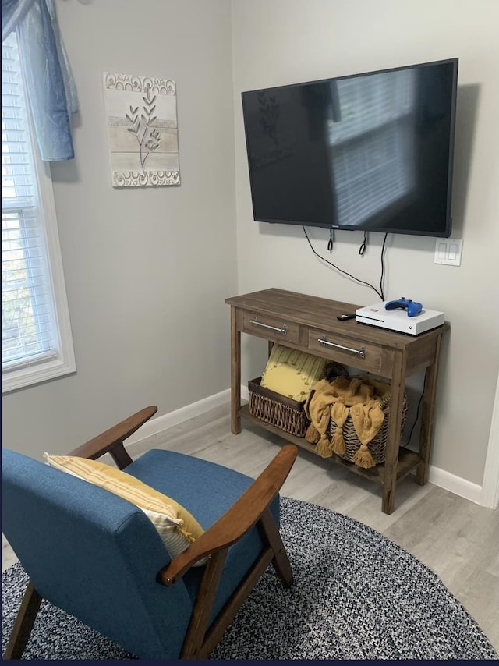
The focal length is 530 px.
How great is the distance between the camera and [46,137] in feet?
7.28

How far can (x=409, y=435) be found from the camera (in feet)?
8.58

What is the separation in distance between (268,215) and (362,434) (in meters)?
1.27

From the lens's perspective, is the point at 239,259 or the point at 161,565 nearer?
the point at 161,565

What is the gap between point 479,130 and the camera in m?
2.08

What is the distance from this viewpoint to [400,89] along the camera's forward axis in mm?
2117

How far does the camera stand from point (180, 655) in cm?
139

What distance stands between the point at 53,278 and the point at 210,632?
1.66m

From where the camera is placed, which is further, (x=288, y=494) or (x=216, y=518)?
(x=288, y=494)

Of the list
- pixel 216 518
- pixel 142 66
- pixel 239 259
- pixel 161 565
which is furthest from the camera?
pixel 239 259

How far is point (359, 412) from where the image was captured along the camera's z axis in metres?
2.31

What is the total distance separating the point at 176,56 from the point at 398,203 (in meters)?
1.39

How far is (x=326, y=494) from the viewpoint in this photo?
2482 millimetres

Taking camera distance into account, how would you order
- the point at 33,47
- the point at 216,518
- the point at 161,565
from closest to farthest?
1. the point at 161,565
2. the point at 216,518
3. the point at 33,47

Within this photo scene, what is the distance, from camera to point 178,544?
1.31 metres

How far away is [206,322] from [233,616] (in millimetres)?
1861

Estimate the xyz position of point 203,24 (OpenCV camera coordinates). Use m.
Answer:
(-0.24, -1.62, 2.79)

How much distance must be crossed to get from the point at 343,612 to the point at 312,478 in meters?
0.83

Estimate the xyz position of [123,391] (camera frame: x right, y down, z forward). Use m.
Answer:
(-0.68, 0.32, 2.87)

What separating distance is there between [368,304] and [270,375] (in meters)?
0.63

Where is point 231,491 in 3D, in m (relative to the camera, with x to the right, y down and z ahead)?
(-0.06, 0.53, 1.79)

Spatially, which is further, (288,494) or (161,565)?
(288,494)

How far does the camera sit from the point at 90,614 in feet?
4.73
